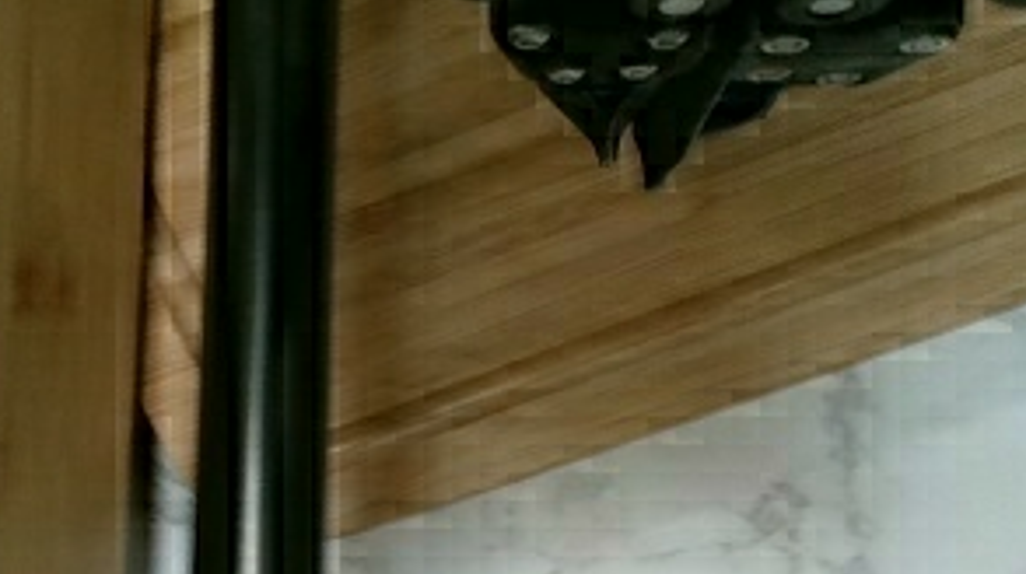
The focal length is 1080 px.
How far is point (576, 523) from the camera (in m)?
0.247
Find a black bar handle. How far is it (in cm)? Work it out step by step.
Location: (264, 376)
Endpoints: (204, 359), (326, 362)
Size in the image = √((326 - 204)² + (362 - 359)²) = 122 px
Physical size ≈ 2.0 cm
Depth = focal length · physical size / size in the image = 1080 · 2.0 / 122 = 17.7 cm
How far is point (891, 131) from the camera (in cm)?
23.0
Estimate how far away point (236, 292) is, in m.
0.175
